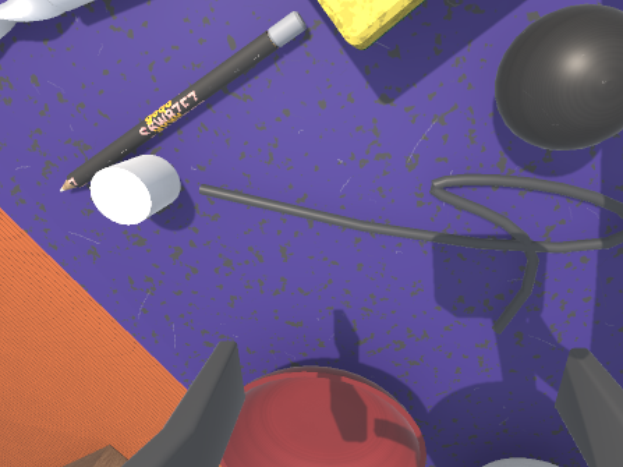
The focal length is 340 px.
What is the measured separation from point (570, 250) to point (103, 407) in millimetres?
1496

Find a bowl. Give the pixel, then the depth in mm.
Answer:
(324, 443), 215 mm

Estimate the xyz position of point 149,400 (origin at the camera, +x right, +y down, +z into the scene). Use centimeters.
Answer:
(-48.9, 51.3, 124.9)

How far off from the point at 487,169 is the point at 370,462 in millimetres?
179

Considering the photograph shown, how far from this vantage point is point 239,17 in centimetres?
12.3

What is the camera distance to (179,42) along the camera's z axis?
0.132 m

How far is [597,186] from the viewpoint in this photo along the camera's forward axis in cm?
12.1

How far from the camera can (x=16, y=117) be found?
16.1 cm

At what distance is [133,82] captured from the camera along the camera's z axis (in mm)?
143

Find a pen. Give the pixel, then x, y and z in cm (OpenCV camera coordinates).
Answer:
(190,98), at (-4.5, -5.3, 13.4)

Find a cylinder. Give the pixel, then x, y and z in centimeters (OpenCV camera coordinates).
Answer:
(134,188), at (-6.5, -1.9, 14.1)

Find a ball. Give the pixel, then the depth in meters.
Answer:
(576,77), 0.074 meters

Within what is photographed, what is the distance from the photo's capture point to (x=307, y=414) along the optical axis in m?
0.206

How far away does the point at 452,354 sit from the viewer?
17.4cm

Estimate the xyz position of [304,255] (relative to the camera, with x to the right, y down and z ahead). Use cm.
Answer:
(-0.1, 0.9, 16.4)

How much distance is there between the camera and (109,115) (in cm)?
15.1
